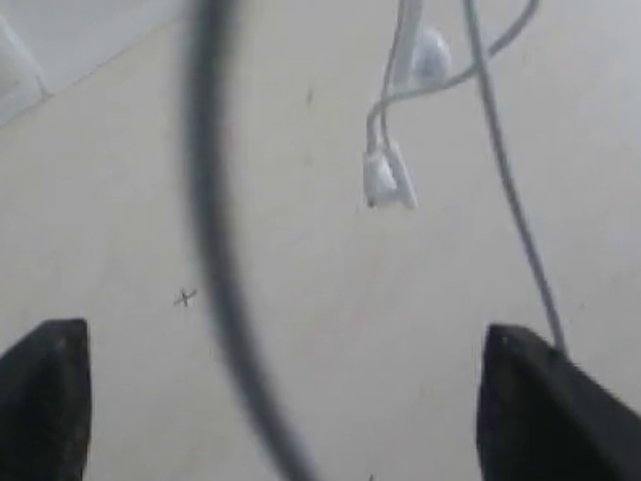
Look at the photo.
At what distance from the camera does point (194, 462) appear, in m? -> 0.309 metres
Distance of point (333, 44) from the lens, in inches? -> 14.7 inches
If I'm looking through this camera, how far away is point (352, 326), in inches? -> 13.0 inches
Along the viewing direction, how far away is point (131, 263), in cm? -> 33.2 centimetres
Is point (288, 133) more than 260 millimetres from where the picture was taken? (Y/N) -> Y
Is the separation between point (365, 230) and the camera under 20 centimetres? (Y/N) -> N
